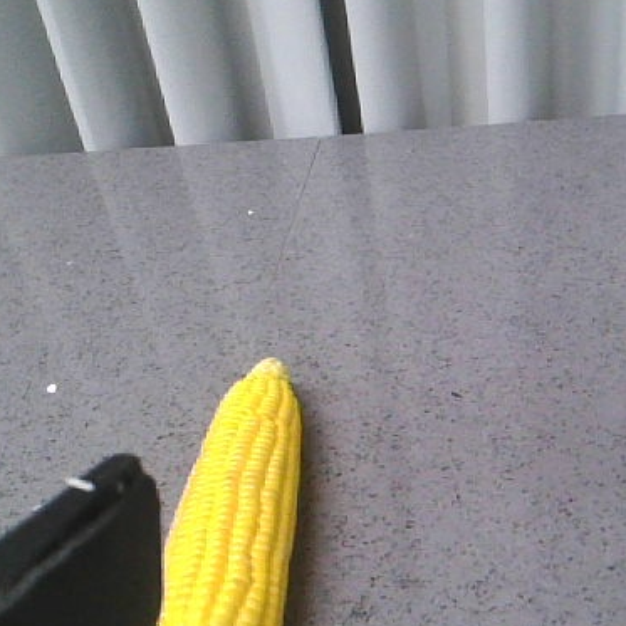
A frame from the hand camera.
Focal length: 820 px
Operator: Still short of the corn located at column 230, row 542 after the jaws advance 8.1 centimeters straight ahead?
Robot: yes
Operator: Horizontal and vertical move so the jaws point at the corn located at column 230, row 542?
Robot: left by 7.0 centimeters, down by 13.1 centimeters
